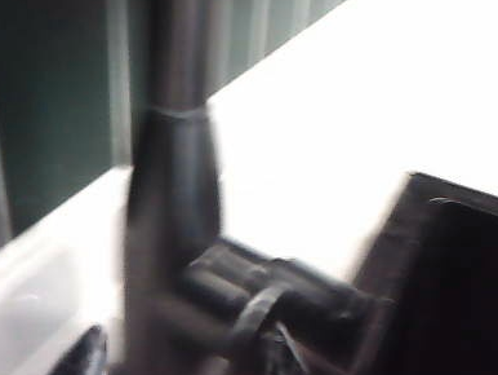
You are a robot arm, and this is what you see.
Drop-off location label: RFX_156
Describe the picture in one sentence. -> A blurry close-up shows dark, black equipment-like parts in front of a bright white surface, with a dark greenish background at the upper left.
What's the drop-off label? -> The drop-off label is RFX_156.
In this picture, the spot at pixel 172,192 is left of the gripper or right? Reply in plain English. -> Left for the spot at pixel 172,192.
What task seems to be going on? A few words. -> Unclear; possibly moving near a table
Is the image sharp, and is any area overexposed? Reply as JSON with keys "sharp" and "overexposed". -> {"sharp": false, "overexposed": true}
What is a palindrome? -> A palindrome is a word or phrase that reads the same forwards and backwards.
